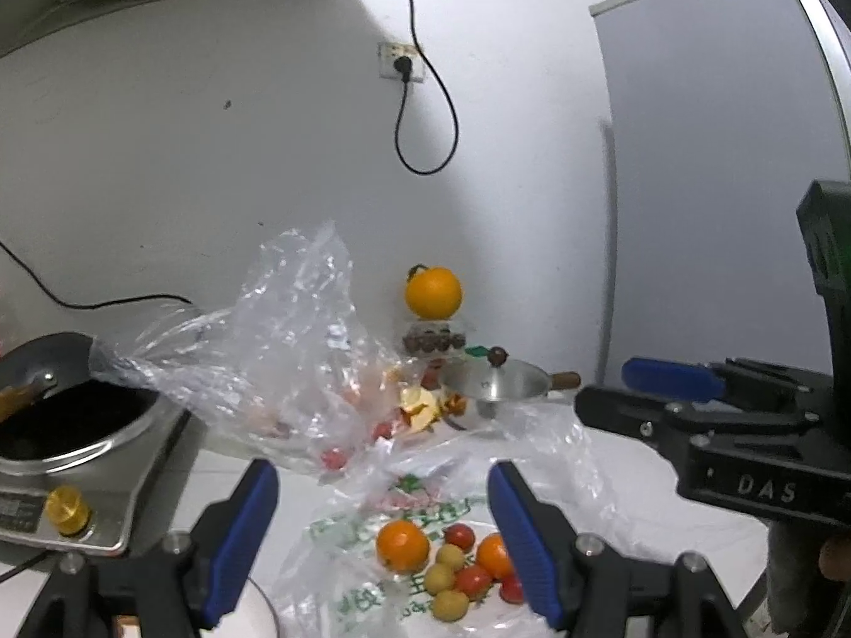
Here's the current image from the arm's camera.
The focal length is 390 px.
Input: With a single light equally far from each, which of the orange at column 400, row 544 or the yellow fruit at column 432, row 288 would shade a tinier patch of the surface behind it?
Output: The orange.
Input: Assuming they are the same real size, which would fill more of this camera's frame, the orange at column 400, row 544 or the yellow fruit at column 432, row 288?
Output: The orange.
Input: If the orange at column 400, row 544 rested centered on top of the yellow fruit at column 432, row 288, would it hide the yellow fruit at column 432, row 288 from a camera looking straight down?
Output: No.
Input: Which would a lidar pulse from the camera bounce back from sooner: the yellow fruit at column 432, row 288 or the orange at column 400, row 544?
Output: The orange.
Input: If this picture were projected onto a screen, which side would the printed plastic bag at column 285, row 373 be on for the audience in front: left or right?
Output: Left.
Input: If the photo is trimmed a little at a time from the bottom, which of the orange at column 400, row 544 or the yellow fruit at column 432, row 288 gets cut off first?
Output: The orange.
